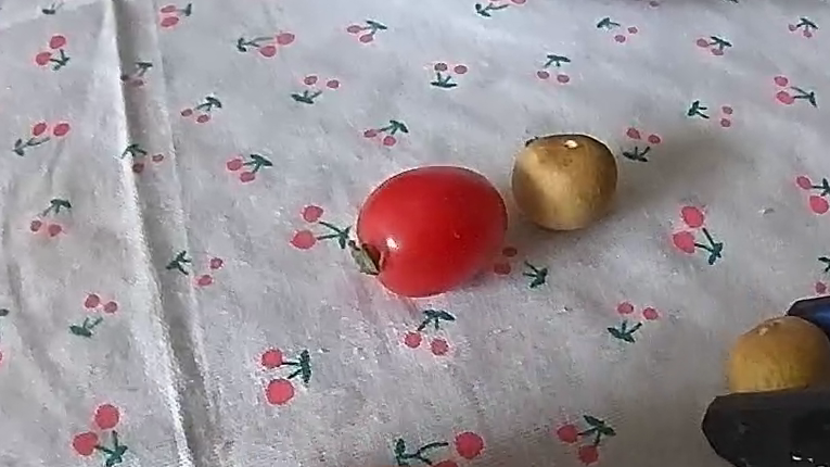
<question>Planning a pinch grasp: is the small red tomato at (432, 228) narrower than the 0.018 m finger gap?</question>
<answer>No</answer>
<question>Length of the straight line joining the small red tomato at (432, 228) and the cherry-print cloth at (22, 287), in m?</question>
<answer>~0.114 m</answer>
<question>Please report the distance between the lens and the small red tomato at (432, 228). Report lengths in m.</question>
<answer>~0.183 m</answer>
<question>Say the depth of the cherry-print cloth at (22, 287). Report lengths in m.</question>
<answer>~0.206 m</answer>
